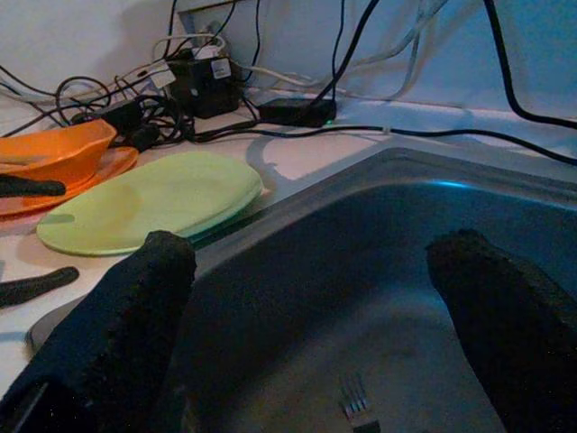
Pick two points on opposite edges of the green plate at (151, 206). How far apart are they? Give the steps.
True size ≈ 23.2 cm
Opposite edges: (49, 246), (252, 168)
Size in pixels = √((252 − 49)² + (246 − 168)²) = 217 px
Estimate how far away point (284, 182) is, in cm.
43.1
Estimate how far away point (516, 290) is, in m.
0.072
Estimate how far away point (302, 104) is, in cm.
60.3
